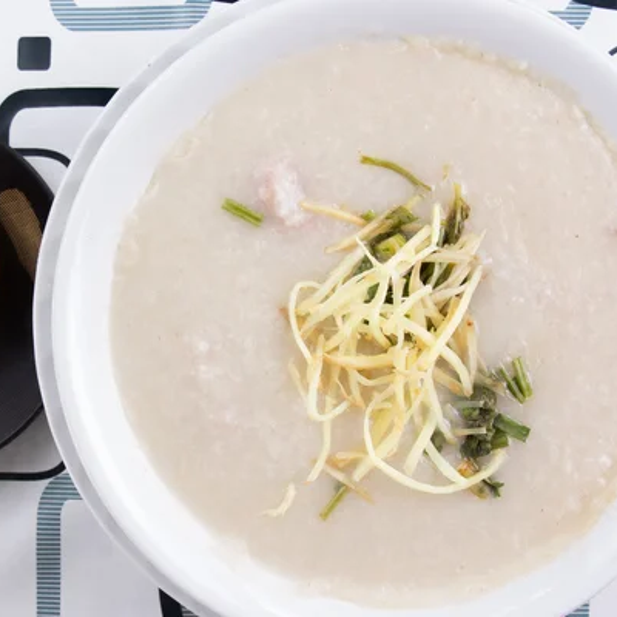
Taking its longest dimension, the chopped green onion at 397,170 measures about 1 inch.
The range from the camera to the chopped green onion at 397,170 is 17 inches.
